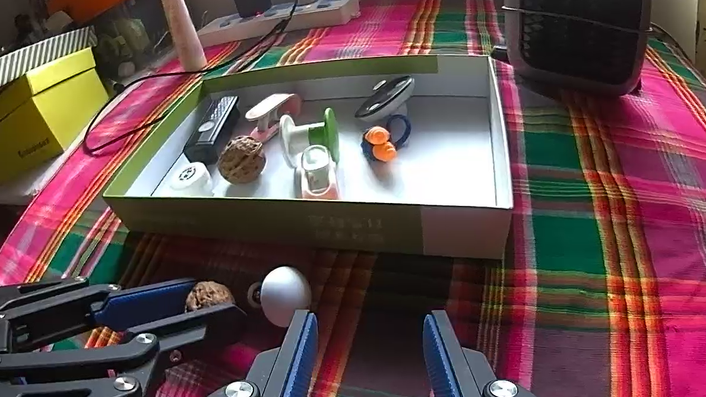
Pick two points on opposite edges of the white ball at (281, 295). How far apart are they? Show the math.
Physical span ~ 2.3 cm
Endpoints: (263, 313), (303, 276)
Span in the image = sqrt((303 - 263)**2 + (313 - 276)**2) = 54 px
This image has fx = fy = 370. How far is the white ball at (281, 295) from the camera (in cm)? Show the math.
Depth = focal length * physical span / span in the image = 370 * 2.3 / 54 = 15.8 cm
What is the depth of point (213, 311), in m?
0.135
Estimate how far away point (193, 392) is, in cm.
14.2
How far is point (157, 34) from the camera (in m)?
0.507
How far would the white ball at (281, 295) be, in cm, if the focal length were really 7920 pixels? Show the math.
Depth = focal length * physical span / span in the image = 7920 * 2.3 / 54 = 337.3 cm
